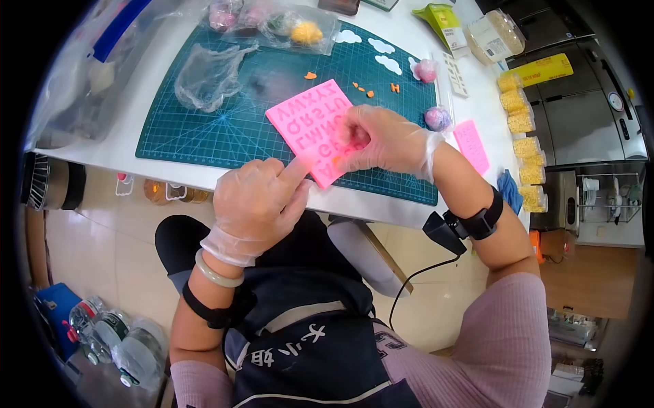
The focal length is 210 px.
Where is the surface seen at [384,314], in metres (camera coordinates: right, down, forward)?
(0.306, 0.607, 1.005)

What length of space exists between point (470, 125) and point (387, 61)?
9.25 inches

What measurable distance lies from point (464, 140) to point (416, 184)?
188mm

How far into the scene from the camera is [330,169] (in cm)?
24.4

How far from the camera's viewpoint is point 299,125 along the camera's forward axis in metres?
0.236

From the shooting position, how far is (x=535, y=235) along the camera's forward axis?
40.32 inches

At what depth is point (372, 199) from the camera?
276 mm

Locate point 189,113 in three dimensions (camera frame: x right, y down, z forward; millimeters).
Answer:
(-168, -110, 199)

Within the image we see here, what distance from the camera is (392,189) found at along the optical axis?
28.3 centimetres

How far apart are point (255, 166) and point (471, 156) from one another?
41.4 cm

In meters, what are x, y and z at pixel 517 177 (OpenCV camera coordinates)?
(0.647, -0.097, 0.495)

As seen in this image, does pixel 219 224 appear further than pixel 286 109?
No

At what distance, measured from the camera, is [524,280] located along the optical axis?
0.488 ft

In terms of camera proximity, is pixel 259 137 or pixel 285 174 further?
pixel 259 137

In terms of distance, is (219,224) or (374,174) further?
(374,174)

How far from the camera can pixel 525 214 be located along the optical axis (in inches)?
20.57

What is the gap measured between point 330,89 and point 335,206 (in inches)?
6.16

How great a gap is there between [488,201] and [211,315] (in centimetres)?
36.4

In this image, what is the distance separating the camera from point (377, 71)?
286 mm

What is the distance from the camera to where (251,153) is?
0.735ft

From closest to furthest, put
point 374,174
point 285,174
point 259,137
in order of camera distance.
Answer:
point 285,174 < point 259,137 < point 374,174

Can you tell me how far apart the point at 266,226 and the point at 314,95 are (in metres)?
0.175

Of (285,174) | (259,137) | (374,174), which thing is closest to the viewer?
(285,174)
